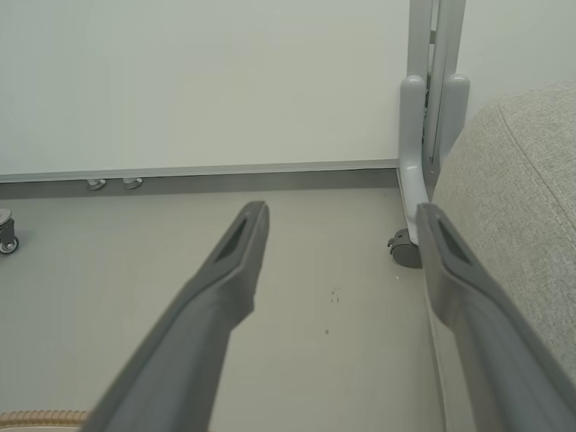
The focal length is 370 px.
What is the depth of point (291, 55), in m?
0.580
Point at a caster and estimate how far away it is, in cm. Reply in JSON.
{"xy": [404, 250], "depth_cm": 55.9}
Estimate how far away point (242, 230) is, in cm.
9.8
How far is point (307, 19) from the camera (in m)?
0.546
